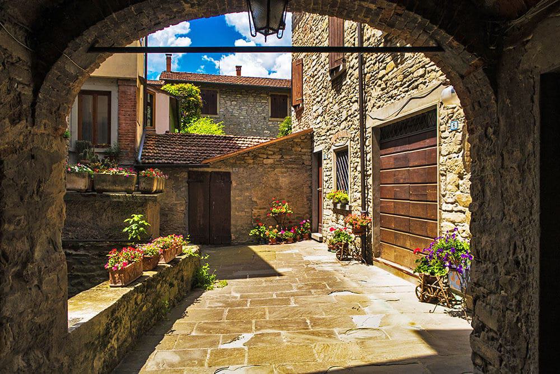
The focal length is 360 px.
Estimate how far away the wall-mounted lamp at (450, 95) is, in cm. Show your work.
Opposite edges: (450, 85), (450, 106)
Actual size ≈ 24.0 cm
Size in the image = 106 - 85 = 21 px
Distance = focal length × actual size / size in the image = 360 × 24.0 / 21 = 411.4 cm
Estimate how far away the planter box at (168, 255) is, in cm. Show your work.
Opposite edges: (168, 248), (168, 263)
Actual size ≈ 18.8 cm
Size in the image = 263 - 248 = 15 px
Distance = focal length × actual size / size in the image = 360 × 18.8 / 15 = 451.2 cm
